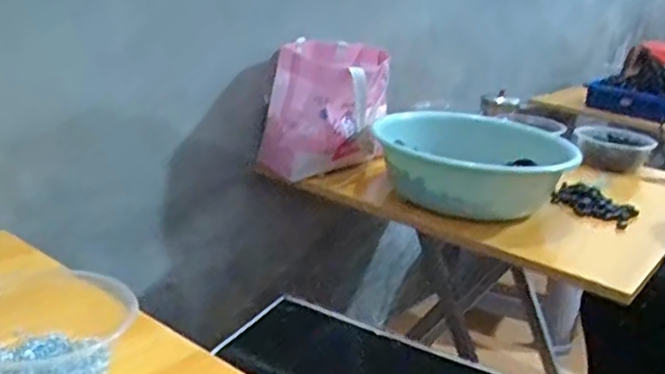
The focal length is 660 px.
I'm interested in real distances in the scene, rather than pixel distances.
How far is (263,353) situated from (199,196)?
0.258 metres

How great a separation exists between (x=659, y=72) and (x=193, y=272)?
1.492 metres

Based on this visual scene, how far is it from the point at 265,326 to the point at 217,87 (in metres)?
0.365

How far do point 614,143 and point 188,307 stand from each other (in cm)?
83.1

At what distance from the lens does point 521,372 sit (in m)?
1.541

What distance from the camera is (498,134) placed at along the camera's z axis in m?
1.086

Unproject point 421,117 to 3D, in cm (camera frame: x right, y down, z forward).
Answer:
(14.6, -11.3, 109.2)

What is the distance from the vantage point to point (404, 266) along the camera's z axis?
5.173 ft

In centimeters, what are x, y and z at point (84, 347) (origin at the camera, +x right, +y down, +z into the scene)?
(-19.6, 12.7, 52.6)

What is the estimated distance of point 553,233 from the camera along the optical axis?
1043 millimetres

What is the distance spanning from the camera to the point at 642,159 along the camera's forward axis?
1252 millimetres

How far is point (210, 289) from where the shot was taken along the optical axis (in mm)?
1075

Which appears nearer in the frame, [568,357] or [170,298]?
[170,298]

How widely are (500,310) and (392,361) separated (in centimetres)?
65.5

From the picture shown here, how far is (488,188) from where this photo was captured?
1.038 metres

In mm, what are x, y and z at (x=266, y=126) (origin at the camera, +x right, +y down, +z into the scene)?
(-105, -96, 1060)

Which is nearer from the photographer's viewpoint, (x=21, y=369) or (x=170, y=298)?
(x=21, y=369)

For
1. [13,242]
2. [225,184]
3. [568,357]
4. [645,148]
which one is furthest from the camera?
[568,357]

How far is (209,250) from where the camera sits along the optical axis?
1058mm

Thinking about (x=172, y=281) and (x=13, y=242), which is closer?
(x=13, y=242)

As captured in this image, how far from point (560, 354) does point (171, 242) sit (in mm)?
918

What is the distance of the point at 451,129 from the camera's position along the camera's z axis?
3.629 ft

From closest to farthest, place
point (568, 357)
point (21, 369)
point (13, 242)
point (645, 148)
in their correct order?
point (21, 369)
point (13, 242)
point (645, 148)
point (568, 357)
